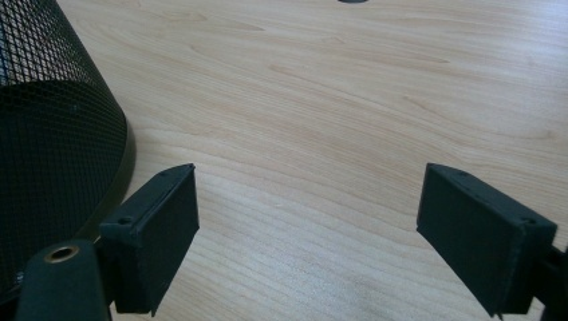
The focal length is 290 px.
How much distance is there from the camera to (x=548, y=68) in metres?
0.235

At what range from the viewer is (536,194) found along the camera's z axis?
0.174m

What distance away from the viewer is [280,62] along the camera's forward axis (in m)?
0.268

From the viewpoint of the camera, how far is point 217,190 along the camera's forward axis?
0.636 feet

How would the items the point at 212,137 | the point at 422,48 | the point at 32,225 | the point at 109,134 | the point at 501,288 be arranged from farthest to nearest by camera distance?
the point at 422,48 > the point at 212,137 > the point at 109,134 > the point at 32,225 > the point at 501,288

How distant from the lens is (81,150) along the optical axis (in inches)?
6.33

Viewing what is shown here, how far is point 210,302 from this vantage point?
154mm

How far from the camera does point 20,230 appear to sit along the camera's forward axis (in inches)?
5.36

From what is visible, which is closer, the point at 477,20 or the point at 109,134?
the point at 109,134

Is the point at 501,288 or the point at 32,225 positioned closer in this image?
the point at 501,288

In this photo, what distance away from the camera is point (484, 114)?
0.697 ft

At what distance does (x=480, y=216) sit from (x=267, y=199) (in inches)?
5.06

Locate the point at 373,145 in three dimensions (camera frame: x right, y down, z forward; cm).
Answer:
(6.3, -1.1, 20.4)

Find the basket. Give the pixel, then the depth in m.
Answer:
(54, 141), 0.145 m

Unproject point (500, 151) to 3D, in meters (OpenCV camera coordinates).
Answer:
(0.145, -0.006, 0.193)

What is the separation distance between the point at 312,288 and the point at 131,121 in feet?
0.630

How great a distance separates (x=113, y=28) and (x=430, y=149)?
353 mm

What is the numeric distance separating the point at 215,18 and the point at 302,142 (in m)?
0.207
